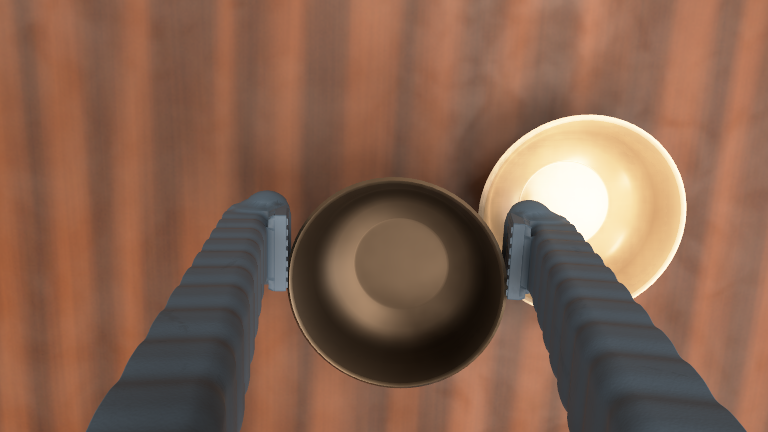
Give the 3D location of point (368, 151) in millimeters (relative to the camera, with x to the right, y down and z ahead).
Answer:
(-9, -39, 340)

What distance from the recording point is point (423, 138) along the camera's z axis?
33.8cm

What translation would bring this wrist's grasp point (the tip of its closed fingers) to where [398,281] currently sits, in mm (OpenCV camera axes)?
(1, 24, 17)

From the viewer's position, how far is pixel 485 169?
34.1 centimetres

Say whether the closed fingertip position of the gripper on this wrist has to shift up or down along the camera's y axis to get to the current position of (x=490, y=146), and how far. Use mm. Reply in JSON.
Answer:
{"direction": "up", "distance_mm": 55}

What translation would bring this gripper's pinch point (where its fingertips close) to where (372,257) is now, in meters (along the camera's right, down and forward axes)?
(-0.013, 0.010, 0.016)

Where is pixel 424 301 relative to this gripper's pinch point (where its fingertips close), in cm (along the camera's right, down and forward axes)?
(1.6, 3.5, 1.8)

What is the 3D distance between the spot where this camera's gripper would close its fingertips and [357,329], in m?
0.06

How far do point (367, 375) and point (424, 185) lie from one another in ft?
0.34

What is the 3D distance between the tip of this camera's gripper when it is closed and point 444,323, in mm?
54

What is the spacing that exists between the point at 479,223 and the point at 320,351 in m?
0.10

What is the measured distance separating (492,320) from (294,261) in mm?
103

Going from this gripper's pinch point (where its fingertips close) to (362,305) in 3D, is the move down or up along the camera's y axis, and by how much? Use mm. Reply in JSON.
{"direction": "down", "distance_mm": 37}

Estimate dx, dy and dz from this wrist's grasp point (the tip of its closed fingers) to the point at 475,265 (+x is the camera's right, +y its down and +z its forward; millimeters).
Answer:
(42, 13, 1)

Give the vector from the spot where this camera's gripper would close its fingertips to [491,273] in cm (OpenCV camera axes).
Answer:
(4.8, 1.6, -1.6)

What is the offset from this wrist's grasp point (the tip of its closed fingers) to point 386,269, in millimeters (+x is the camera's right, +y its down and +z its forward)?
(-6, 17, 16)

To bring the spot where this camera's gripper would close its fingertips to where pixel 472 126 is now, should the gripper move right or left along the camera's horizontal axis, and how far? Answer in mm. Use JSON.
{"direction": "right", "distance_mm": 46}

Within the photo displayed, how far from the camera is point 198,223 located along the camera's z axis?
0.35 m

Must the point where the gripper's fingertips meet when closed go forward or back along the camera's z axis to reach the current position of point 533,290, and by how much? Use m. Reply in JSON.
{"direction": "back", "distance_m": 0.055}

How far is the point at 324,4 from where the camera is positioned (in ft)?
1.06
